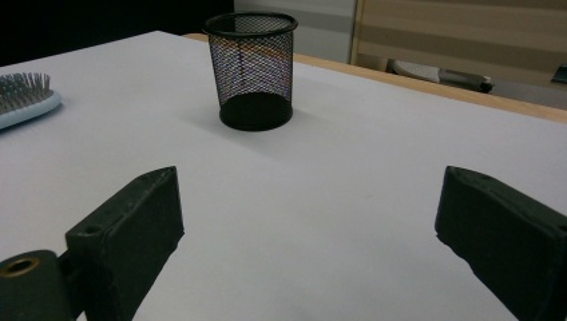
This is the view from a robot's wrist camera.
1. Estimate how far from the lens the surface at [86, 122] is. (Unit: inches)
Approx. 12.8 inches
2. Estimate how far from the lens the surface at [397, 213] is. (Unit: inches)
Approx. 8.4 inches
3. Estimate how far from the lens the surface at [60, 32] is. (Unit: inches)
Approx. 45.9 inches
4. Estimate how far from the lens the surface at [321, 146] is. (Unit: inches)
Approx. 11.2 inches
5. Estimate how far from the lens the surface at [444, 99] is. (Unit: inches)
Approx. 14.2 inches
